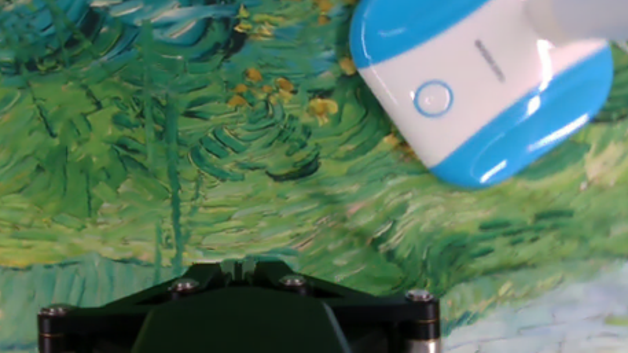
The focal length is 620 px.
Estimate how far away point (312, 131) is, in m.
0.464
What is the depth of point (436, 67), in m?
0.438
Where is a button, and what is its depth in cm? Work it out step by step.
Position in the image: (434, 92)
Edges: (415, 98), (451, 98)
Size in the image = 451 - 415 = 36 px
Physical size ≈ 2.5 cm
Distance from the camera = focal length · physical size / size in the image = 620 · 2.5 / 36 = 43.1 cm
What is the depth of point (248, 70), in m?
0.452
